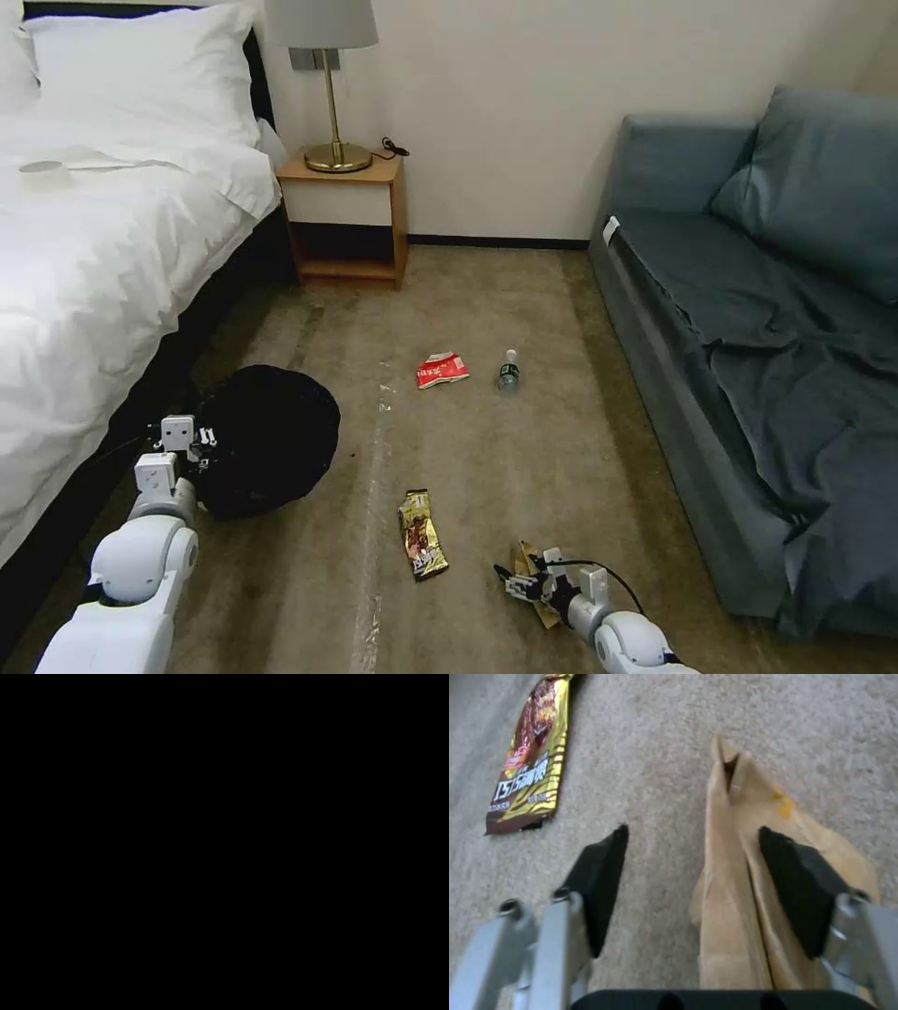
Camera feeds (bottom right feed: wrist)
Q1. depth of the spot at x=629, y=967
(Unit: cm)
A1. 12.8

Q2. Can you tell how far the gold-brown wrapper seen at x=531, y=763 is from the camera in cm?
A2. 21.4

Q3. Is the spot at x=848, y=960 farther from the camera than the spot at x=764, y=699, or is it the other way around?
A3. spot at x=764, y=699

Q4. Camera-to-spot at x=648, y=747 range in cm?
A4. 17.8

